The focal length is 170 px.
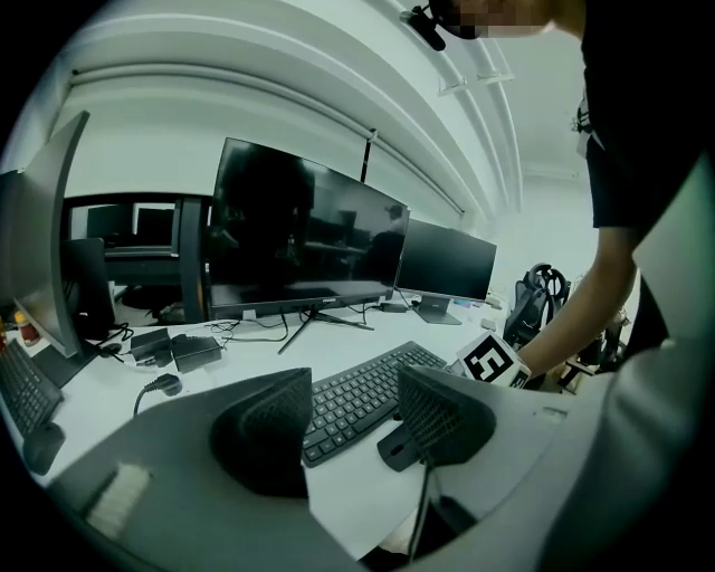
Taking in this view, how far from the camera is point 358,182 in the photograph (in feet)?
1.446

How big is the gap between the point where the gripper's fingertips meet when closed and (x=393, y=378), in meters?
0.288

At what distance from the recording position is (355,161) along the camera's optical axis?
88.5 cm

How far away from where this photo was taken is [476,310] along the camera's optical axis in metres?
1.074

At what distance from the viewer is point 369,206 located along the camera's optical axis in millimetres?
492

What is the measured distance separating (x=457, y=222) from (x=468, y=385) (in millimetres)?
2480

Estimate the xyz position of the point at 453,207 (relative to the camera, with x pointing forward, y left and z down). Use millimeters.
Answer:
(1788, -1166, -946)

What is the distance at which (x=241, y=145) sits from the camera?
239mm

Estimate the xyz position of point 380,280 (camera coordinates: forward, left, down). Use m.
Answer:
(0.636, -0.089, -0.015)

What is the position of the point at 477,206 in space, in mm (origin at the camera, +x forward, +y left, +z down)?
(1858, -1611, -1055)

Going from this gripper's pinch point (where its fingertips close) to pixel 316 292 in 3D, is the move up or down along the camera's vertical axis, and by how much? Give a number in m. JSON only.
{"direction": "up", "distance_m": 0.033}

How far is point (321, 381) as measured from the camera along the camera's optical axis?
0.300m

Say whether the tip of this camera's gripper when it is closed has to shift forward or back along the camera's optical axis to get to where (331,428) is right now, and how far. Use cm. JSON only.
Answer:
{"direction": "forward", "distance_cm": 10.1}

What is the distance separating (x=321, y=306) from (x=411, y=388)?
606 millimetres

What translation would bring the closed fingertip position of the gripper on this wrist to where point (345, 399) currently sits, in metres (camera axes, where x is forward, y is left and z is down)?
(0.161, 0.028, 0.154)

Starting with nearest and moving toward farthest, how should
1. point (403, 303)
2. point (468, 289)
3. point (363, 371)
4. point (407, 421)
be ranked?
1. point (407, 421)
2. point (363, 371)
3. point (468, 289)
4. point (403, 303)

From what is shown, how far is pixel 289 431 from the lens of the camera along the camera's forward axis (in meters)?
0.068

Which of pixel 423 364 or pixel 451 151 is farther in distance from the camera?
pixel 451 151

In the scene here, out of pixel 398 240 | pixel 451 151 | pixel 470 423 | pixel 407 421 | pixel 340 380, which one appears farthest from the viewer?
pixel 451 151

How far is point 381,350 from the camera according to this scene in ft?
1.555

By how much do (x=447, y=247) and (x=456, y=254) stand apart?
6.1 cm

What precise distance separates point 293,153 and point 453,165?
56.44 inches

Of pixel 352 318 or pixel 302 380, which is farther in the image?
pixel 352 318

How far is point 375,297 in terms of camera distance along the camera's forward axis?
0.846m

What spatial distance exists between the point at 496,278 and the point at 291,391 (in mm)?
3314

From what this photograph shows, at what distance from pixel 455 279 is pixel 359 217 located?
0.575 meters

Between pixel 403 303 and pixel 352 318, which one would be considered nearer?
pixel 352 318
